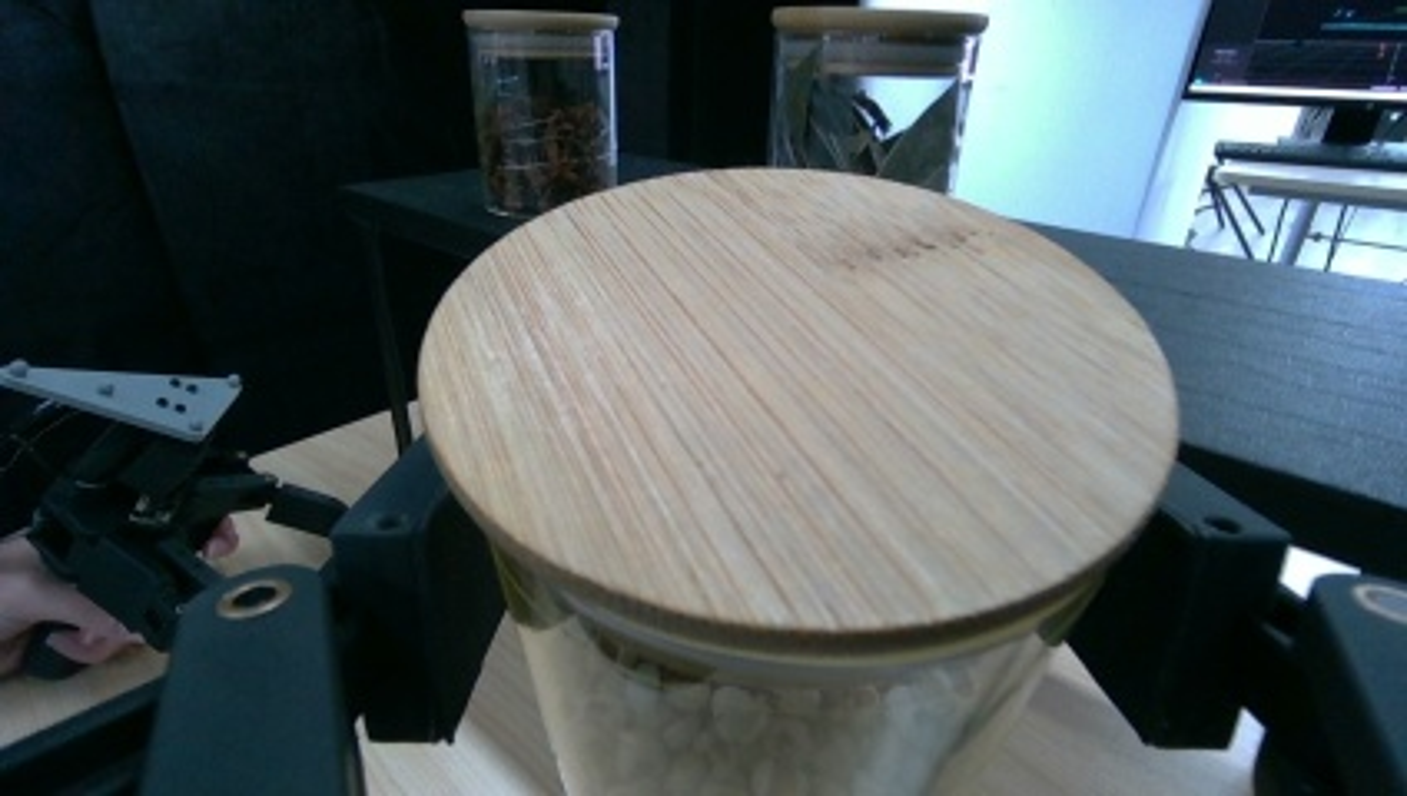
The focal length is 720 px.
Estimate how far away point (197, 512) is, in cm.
36.4
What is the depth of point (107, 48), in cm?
94.8
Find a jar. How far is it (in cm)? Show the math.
Pixel: (539, 51)
Edge pixels: (476, 112), (615, 112)
Apparent size = 615 − 476 = 139 px
Real size ≈ 6.2 cm
Depth = focal length × real size / apparent size = 720 × 6.2 / 139 = 32.1 cm
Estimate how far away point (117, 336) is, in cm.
105.7
